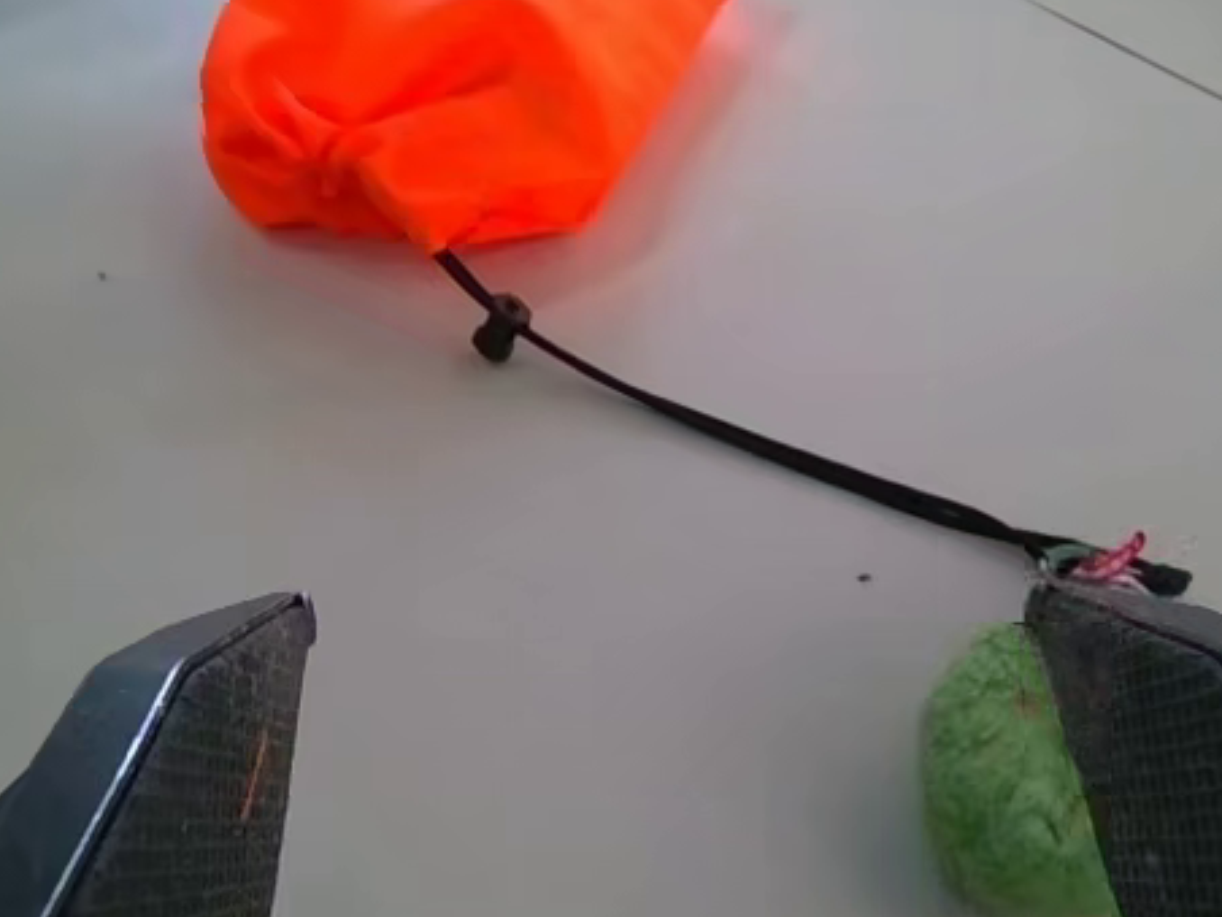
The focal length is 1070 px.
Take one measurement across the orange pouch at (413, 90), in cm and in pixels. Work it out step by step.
Real span ~ 12.1 cm
Endpoints: (204, 90), (671, 90)
Apparent span = 671 - 204 = 467 px
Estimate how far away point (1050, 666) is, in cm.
10.1
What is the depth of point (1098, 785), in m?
0.09
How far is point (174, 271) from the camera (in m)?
0.26
